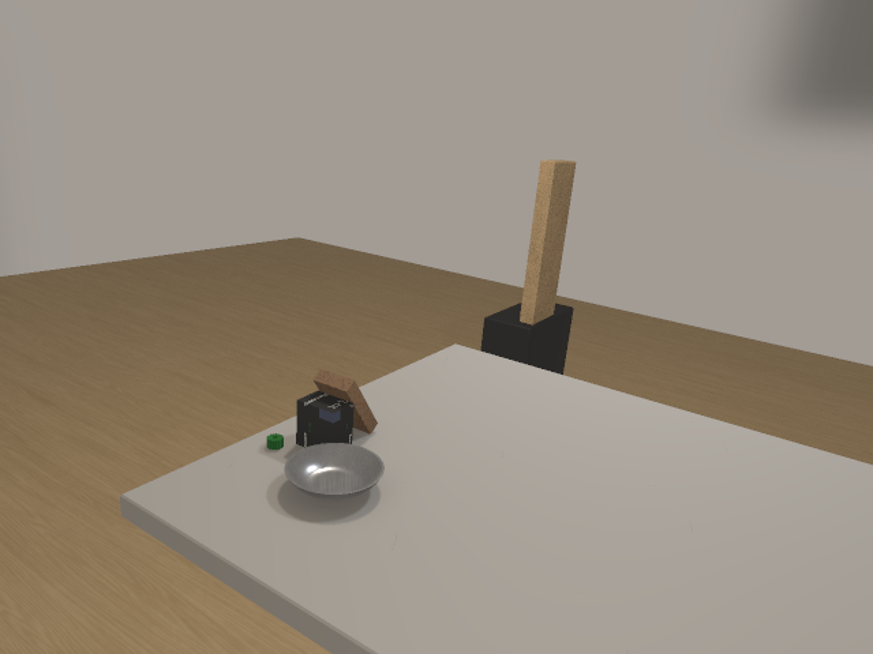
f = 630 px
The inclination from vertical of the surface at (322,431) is 0°.
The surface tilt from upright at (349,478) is 88°.
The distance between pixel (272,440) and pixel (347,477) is 12 cm.
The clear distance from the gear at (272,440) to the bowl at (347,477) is 6 cm.
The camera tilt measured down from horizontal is 18°.
